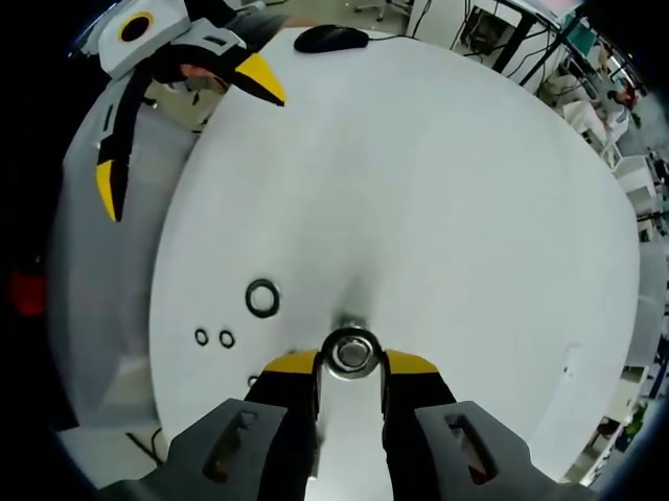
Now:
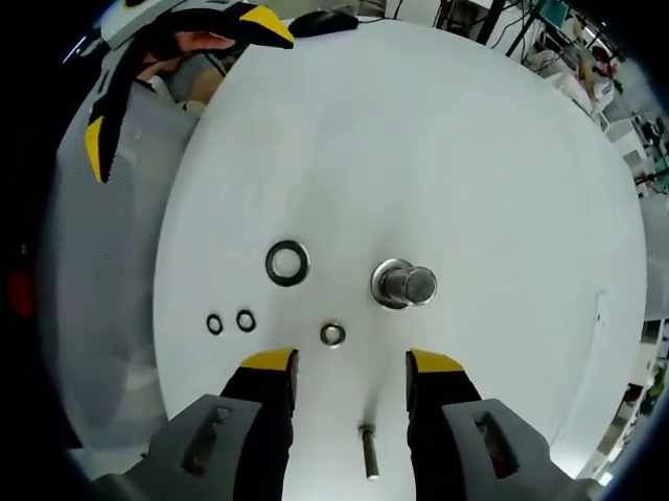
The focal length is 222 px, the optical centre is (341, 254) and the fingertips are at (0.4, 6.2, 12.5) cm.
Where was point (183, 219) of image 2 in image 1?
[179, 237]
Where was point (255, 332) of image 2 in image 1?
[234, 349]
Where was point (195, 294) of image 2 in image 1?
[187, 309]
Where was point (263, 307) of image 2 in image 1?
[241, 330]
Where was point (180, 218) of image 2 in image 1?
[176, 235]
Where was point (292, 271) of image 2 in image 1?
[266, 306]
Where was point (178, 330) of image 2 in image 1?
[171, 335]
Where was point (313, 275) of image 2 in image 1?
[283, 311]
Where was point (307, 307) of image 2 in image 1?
[277, 336]
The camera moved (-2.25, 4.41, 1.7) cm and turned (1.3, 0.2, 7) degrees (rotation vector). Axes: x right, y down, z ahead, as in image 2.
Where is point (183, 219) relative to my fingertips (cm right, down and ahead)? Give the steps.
Match in image 1: (179, 237)
Lens distortion: too large to triangulate
Depth by eye: about 17.5 cm
Right of the camera: about -15.5 cm
Down from the camera: about -3.4 cm
Offset = (right, down, depth) - fingertips = (-15.5, -3.4, 17.5) - (0.4, 6.2, 12.5) = (-15.9, -9.6, 5.0) cm
If I closed now, would that point be between the fingertips? no
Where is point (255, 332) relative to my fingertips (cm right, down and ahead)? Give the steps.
Match in image 1: (234, 349)
Lens distortion: too large to triangulate
Depth by eye: about 16.0 cm
Right of the camera: about -6.9 cm
Down from the camera: about 6.2 cm
Offset = (right, down, depth) - fingertips = (-6.9, 6.2, 16.0) - (0.4, 6.2, 12.5) = (-7.3, 0.0, 3.5) cm
If I closed now, would that point be between the fingertips? no
